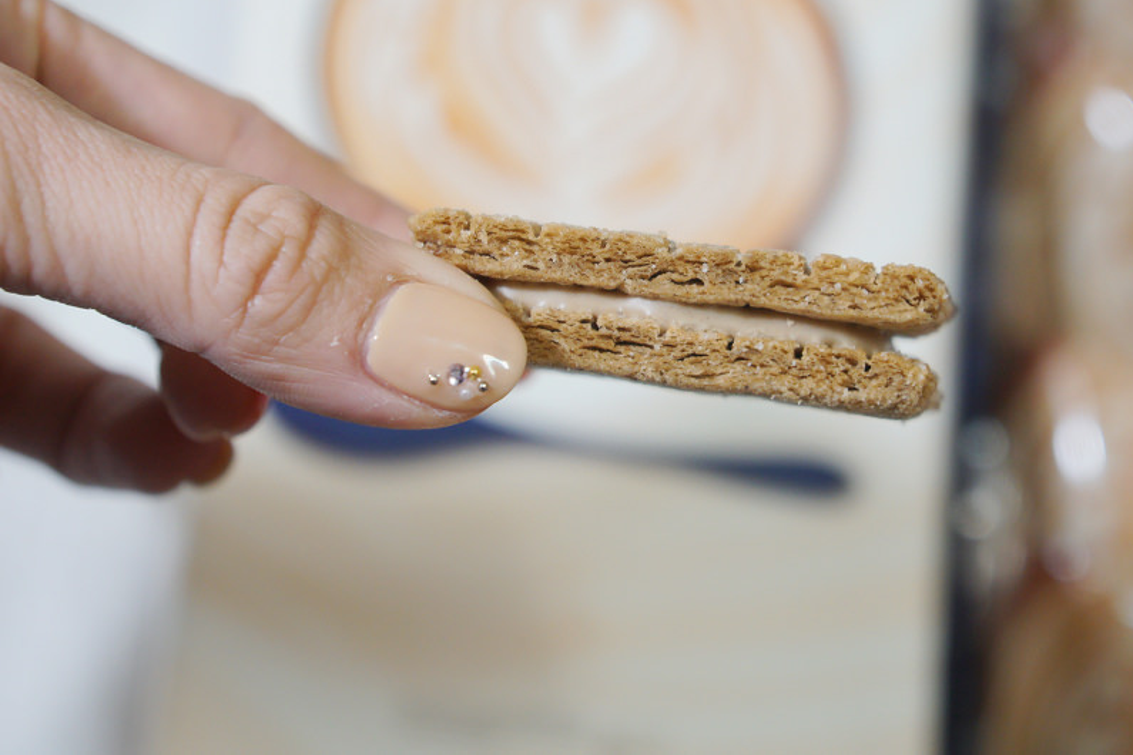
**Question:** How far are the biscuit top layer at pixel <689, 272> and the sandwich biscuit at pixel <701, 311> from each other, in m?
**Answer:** Approximately 0.007 metres

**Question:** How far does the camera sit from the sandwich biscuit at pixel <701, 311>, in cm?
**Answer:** Approximately 11.6 centimetres

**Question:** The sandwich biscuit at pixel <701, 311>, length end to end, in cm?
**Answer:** Approximately 4.8 centimetres

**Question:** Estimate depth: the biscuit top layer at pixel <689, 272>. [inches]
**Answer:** Approximately 4.3 inches

